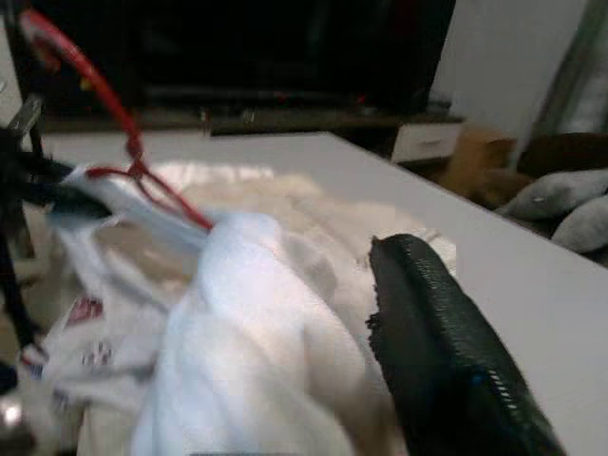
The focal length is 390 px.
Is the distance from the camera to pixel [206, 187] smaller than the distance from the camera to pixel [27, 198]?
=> no
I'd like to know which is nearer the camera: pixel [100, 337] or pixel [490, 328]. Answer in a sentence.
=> Measured from the camera, the closer of pixel [100, 337] and pixel [490, 328] is pixel [490, 328].
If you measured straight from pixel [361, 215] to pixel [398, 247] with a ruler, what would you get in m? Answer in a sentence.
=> The distance of pixel [361, 215] from pixel [398, 247] is about 0.386 metres.
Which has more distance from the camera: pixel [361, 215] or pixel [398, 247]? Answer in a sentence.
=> Of the pair pixel [398, 247] and pixel [361, 215], the one farther out is pixel [361, 215].
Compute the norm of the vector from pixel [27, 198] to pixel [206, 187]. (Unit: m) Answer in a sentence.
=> The Euclidean distance from pixel [27, 198] to pixel [206, 187] measures 0.239 metres.
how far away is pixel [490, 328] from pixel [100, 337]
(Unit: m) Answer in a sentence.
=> A straight line from pixel [100, 337] to pixel [490, 328] would be 0.332 metres long.
